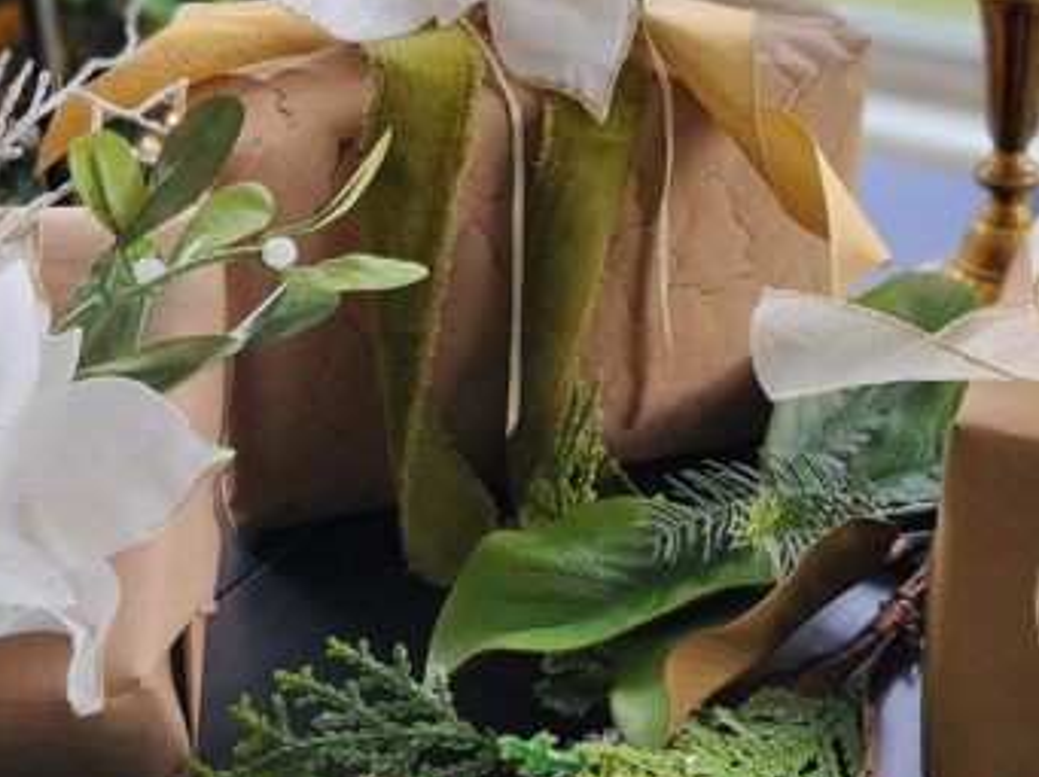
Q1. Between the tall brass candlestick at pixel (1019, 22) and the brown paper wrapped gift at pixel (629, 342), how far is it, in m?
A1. It comes to 0.189 meters.

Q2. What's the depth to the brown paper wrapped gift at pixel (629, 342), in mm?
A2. The brown paper wrapped gift at pixel (629, 342) sits about 864 millimeters away.

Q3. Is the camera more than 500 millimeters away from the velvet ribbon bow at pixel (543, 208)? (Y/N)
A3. Y.

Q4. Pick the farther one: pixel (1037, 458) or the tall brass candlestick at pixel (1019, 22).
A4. The more distant is the tall brass candlestick at pixel (1019, 22).

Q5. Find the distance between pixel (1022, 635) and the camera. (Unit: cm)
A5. Around 72.0 centimeters.

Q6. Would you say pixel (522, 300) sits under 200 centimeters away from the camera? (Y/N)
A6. Y.

